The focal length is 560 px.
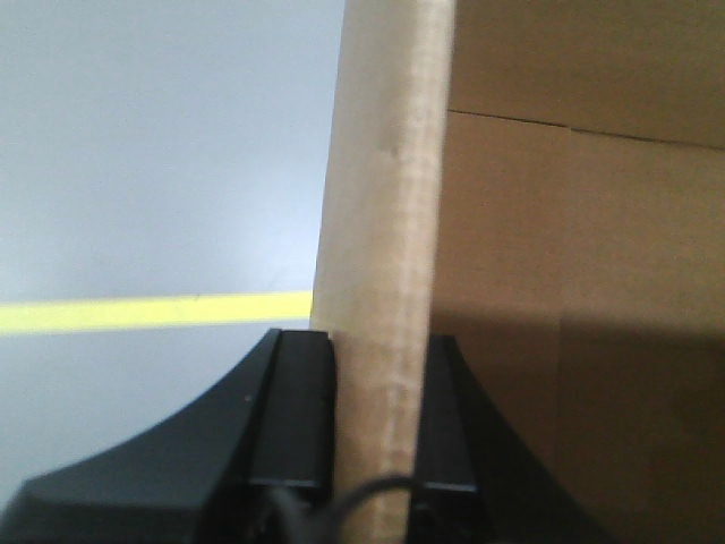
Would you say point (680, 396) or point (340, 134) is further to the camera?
point (680, 396)

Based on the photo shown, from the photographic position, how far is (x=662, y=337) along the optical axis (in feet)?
1.078

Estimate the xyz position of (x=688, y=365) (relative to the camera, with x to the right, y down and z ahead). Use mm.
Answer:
(198, 70, 330)

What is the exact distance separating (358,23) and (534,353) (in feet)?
0.779

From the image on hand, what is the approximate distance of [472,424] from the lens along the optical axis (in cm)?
8.5

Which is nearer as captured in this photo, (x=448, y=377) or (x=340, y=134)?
(x=448, y=377)

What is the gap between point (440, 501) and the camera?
2.82 inches

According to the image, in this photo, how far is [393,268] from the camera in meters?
0.079

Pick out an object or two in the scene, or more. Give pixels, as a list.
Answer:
- floor (136, 147)

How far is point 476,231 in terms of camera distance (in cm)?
33.9

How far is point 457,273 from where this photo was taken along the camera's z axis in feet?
1.091

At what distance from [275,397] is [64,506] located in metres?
0.041

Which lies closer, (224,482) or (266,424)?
(224,482)

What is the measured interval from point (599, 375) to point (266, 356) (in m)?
0.280

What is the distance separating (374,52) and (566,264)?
0.258 metres

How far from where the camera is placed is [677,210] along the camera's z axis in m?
0.344

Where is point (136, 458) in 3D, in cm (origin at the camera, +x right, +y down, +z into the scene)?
(-2.6, 2.6, 6.8)

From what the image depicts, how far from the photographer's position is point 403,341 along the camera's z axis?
7.6cm
